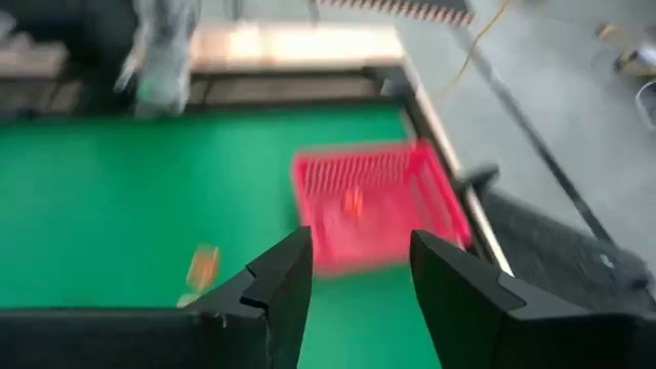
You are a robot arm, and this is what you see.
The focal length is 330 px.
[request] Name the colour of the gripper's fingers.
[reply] Black
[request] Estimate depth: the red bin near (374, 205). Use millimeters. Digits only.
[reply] 376
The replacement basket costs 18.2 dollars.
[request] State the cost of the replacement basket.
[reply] 18.2 dollars
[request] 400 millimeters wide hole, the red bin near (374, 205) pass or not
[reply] yes
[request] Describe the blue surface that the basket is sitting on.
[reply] The surface under the basket is green, not blue, and it looks flat and smooth.
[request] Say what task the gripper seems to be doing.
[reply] Putting small objects into a basket
